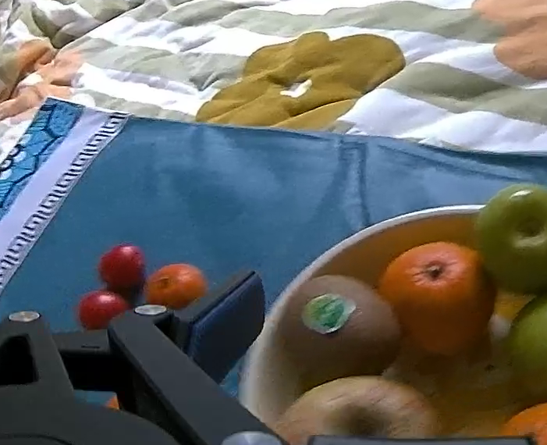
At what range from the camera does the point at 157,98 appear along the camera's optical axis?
918 mm

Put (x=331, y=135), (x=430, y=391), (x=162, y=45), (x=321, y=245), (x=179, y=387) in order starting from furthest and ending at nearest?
1. (x=162, y=45)
2. (x=331, y=135)
3. (x=321, y=245)
4. (x=430, y=391)
5. (x=179, y=387)

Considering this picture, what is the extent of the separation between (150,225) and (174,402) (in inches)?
14.26

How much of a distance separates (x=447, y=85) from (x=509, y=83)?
82 millimetres

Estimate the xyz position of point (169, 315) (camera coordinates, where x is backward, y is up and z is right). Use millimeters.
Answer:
(-107, -17, -20)

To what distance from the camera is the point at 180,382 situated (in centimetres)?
8.0

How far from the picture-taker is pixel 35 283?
0.429 meters

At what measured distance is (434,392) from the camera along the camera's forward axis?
0.274 meters

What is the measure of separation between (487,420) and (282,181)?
22.0 centimetres

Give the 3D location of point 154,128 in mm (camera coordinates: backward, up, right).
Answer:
(-505, 79, -107)

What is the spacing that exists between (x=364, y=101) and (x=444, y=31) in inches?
6.80

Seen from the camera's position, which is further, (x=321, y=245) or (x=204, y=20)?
(x=204, y=20)

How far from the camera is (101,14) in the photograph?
116.1 centimetres

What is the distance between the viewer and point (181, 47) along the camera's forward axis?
3.273 feet

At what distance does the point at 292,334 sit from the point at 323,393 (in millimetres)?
45

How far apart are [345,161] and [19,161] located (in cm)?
33.8

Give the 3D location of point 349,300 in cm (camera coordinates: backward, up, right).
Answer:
(-26.4, -3.6, 3.4)

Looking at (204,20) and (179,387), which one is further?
(204,20)

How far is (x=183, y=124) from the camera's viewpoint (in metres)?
0.497

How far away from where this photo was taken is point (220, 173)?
43.8 centimetres

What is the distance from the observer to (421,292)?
264 mm

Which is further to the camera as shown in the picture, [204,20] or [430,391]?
[204,20]

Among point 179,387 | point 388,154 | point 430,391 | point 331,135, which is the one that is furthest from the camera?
point 331,135
